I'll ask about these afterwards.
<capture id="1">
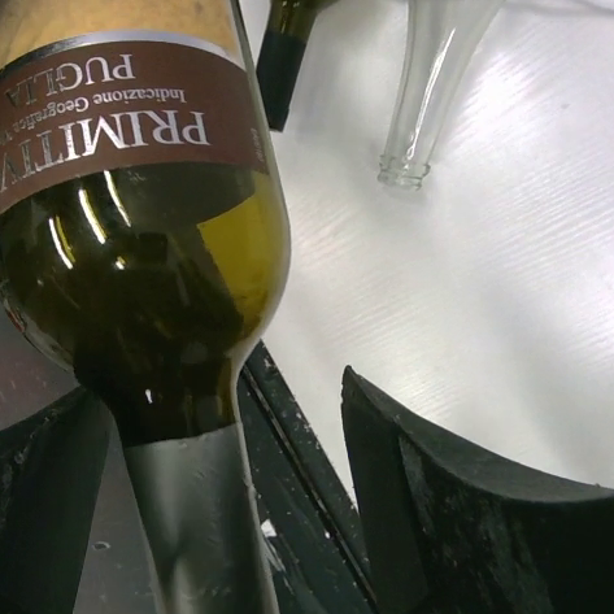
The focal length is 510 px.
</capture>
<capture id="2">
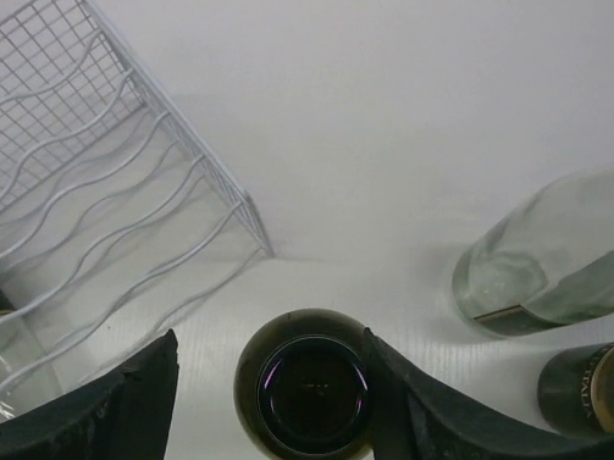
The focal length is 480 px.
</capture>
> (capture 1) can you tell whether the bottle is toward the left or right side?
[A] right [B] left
[B] left
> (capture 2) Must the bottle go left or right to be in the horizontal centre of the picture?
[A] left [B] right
[A] left
